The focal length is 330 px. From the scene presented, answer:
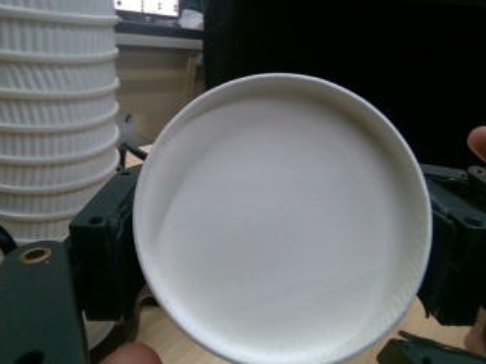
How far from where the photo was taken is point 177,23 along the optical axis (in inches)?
78.69

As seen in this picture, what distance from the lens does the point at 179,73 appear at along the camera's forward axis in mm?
1851

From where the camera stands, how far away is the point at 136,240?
7.5 cm

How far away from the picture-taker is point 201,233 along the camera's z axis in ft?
0.270

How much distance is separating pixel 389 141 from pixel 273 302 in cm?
4.8

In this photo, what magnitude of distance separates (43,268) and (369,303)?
0.071 meters

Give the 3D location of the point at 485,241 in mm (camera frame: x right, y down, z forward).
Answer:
(52, 13, 72)

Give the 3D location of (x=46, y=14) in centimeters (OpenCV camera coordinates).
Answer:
(-7.7, -6.6, 12.5)

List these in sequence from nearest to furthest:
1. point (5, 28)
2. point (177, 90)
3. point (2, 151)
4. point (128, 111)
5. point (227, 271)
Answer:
point (227, 271)
point (5, 28)
point (2, 151)
point (128, 111)
point (177, 90)

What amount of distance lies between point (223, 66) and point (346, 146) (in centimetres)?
157.4

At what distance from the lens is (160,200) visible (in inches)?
3.20

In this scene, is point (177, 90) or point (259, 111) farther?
point (177, 90)

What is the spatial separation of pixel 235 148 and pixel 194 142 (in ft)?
0.035

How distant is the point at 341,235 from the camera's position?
0.082m

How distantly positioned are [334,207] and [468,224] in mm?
28

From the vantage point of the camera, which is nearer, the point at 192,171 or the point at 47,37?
the point at 192,171

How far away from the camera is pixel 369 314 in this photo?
7.7 centimetres

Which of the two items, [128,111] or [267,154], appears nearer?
[267,154]

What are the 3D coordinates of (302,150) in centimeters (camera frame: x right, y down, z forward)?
(1.5, -0.8, 8.5)

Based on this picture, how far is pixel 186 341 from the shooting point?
0.259m

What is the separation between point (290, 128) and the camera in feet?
0.279

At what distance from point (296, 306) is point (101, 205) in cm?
5.3

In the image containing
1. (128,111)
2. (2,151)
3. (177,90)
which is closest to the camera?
(2,151)
